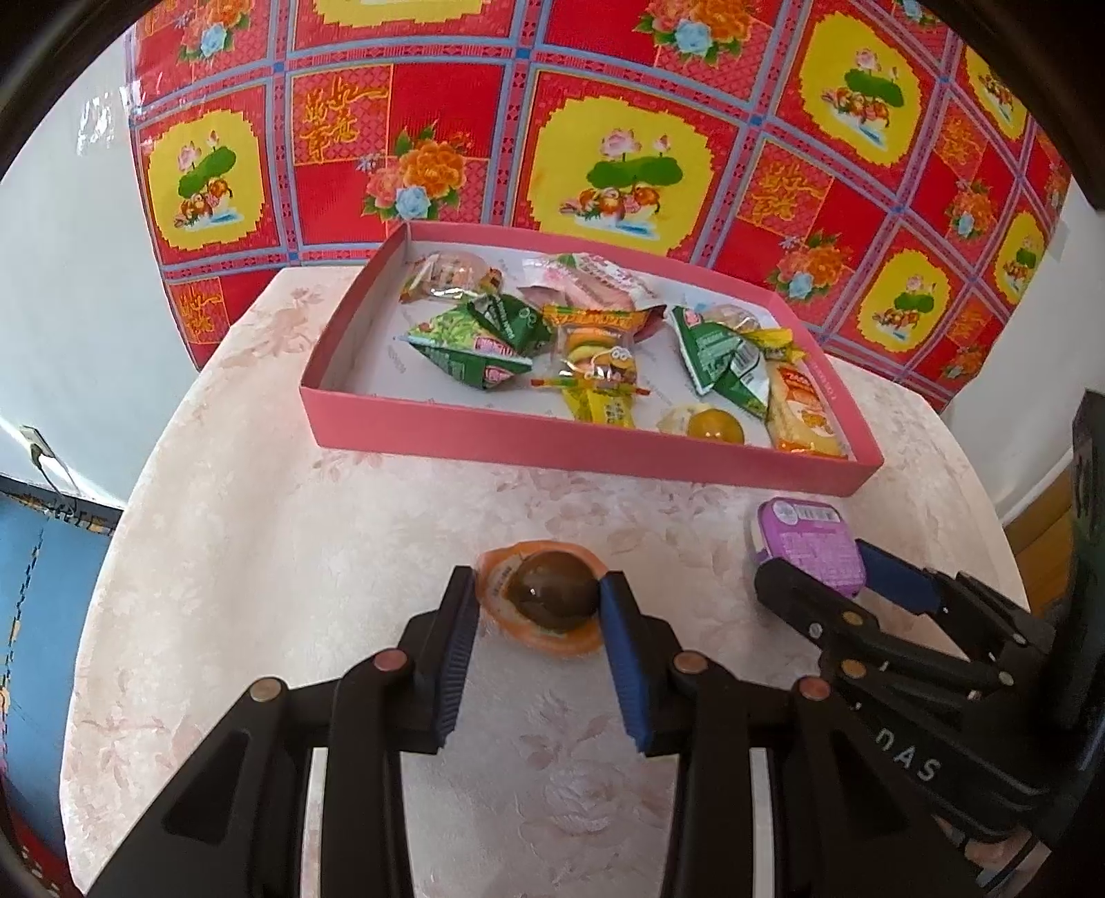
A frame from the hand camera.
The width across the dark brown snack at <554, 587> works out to 2.5 cm.
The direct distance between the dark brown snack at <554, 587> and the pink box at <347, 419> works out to 9.5 cm.
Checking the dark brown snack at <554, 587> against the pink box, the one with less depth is the dark brown snack.
